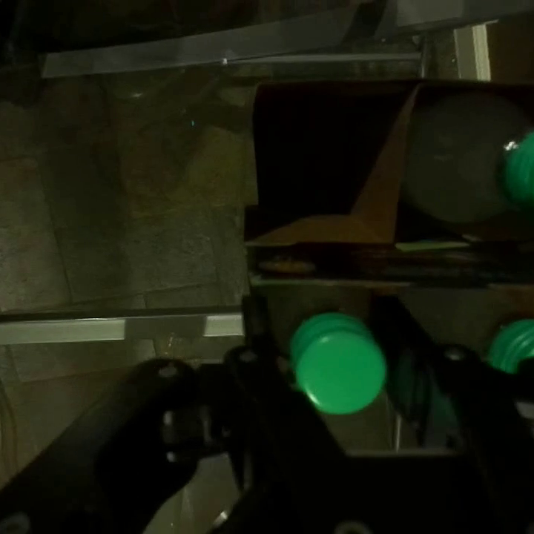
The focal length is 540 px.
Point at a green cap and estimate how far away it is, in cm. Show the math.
Location: (337, 358)
Edges: (309, 318), (363, 406)
Apparent span = sqrt((363 - 309)^2 + (406 - 318)^2) = 103 px
Physical span ≈ 2.9 cm
Distance = focal length * physical span / apparent span = 540 * 2.9 / 103 = 15.2 cm
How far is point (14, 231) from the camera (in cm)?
108.1
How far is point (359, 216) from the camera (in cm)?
20.4
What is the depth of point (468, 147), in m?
0.174
